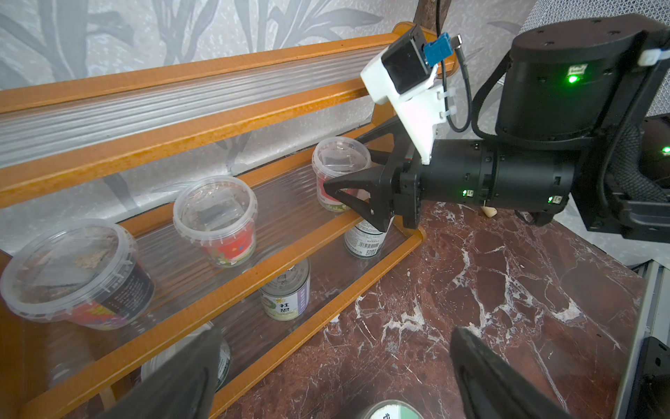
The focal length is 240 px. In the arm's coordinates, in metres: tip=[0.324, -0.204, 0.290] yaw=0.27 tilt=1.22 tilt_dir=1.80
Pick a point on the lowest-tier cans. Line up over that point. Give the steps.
Lowest-tier cans: at (286, 293)
Spot straight below the gripper: (309, 409)
Offset right in the image ≈ -0.039 m
Offset up in the image ≈ 0.097 m
Image right, in the arm's axes = (cos(yaw), sin(yaw)) = (cos(0.27), sin(0.27)) = (0.964, 0.267)
Image up, in the arm's axes = (-sin(yaw), cos(yaw)) = (-0.267, 0.964)
Move = offset right × image right + offset up × image up = -0.039 × (0.964, 0.267) + 0.097 × (-0.267, 0.964) = (-0.063, 0.083) m
New position = tip + move = (0.324, -0.204) + (-0.063, 0.083) = (0.261, -0.121) m
Length of the move = √((-0.063)² + 0.083²) = 0.104 m
Already lined up (within 0.02 m)? 0.104 ≥ 0.02, so no
